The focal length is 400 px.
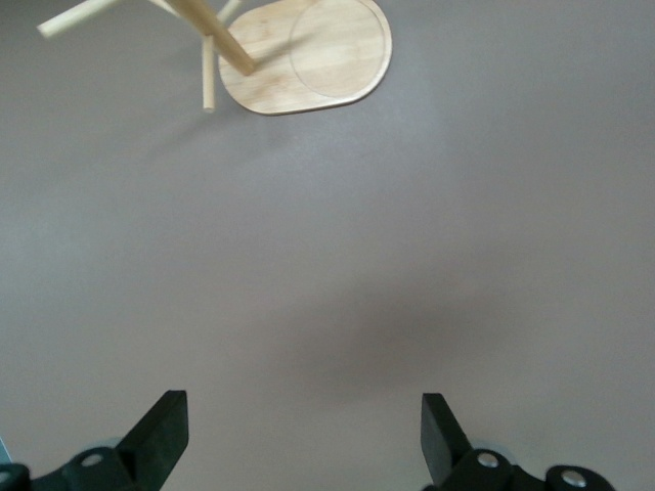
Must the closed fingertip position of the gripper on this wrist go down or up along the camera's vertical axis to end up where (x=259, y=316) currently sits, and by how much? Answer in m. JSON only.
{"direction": "down", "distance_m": 0.030}

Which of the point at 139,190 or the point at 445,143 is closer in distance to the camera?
the point at 445,143

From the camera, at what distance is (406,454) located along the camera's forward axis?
56.5cm

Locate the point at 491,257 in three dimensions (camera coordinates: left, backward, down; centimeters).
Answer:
(-20.9, -51.5, 0.9)

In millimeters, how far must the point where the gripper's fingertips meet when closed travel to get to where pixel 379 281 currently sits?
375

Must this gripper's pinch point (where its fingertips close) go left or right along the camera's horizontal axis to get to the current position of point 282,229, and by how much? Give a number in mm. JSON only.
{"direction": "left", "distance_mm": 54}

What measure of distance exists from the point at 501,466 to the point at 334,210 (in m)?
0.44

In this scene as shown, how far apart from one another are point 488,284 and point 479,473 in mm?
455

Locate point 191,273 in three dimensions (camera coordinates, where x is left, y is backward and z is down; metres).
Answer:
(0.193, -0.550, 0.033)

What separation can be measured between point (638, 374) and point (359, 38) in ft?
1.86

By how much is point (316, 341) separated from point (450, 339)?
0.18 metres

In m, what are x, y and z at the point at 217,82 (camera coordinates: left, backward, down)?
(0.147, -0.512, -0.218)

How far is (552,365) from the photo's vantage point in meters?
0.53

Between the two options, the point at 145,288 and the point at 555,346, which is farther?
the point at 145,288

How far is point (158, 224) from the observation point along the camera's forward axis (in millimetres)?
544

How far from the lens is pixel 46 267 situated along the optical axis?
22.27 inches

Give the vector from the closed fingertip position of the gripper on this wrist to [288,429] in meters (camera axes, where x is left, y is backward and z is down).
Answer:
(0.052, -0.409, 0.198)

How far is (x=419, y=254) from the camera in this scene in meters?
0.52

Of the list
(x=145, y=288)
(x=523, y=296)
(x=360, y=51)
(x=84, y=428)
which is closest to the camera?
(x=360, y=51)

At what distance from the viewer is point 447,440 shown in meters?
0.12

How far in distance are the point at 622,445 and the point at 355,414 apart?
36.6 cm

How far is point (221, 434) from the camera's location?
582mm

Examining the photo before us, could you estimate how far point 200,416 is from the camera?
1.907 ft

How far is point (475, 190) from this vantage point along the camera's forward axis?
504mm

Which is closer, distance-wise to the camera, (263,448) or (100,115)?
(100,115)

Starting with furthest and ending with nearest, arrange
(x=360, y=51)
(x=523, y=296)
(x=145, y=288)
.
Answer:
(x=145, y=288) > (x=523, y=296) > (x=360, y=51)

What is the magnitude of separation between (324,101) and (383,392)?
1.304 feet
